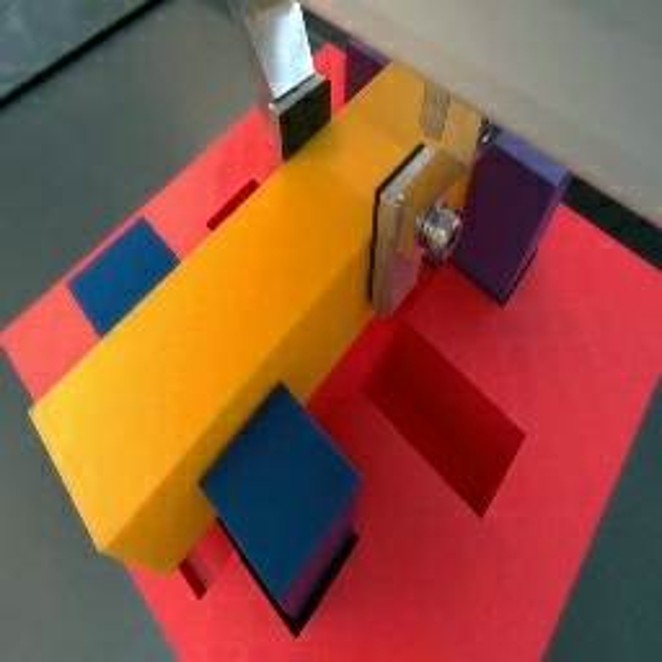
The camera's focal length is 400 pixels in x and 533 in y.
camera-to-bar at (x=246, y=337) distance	10.5 centimetres.
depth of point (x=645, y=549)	19.5 centimetres.
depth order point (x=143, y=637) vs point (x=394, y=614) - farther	Point (x=143, y=637).
